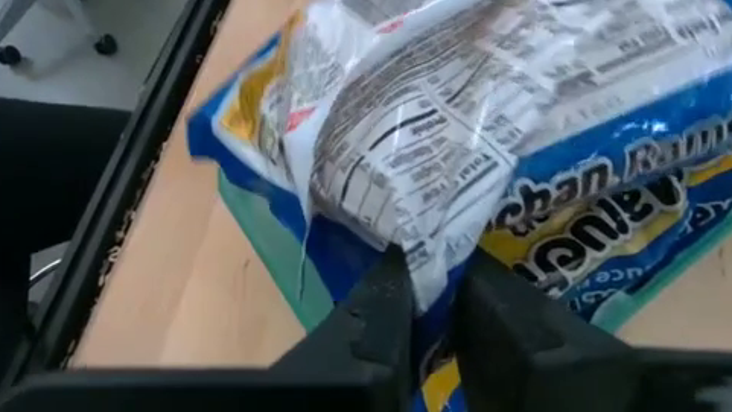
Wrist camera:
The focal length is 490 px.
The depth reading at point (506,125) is 9.4 centimetres.
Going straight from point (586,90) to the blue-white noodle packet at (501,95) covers 1.7 centimetres.
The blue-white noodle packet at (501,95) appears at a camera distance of 9.6 centimetres.
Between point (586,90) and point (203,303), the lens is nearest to point (586,90).
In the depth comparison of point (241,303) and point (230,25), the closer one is point (241,303).
